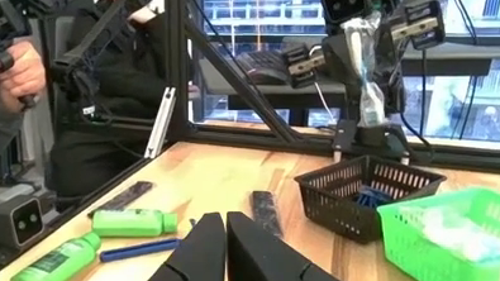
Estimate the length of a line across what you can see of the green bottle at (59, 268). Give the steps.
True span ≈ 3.2 cm
Endpoints: (48, 253), (67, 280)
Span in the image = sqrt((67 - 48)^2 + (280 - 253)^2) = 33 px
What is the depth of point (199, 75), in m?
0.85
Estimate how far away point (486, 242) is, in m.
0.34
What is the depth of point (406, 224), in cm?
38.1
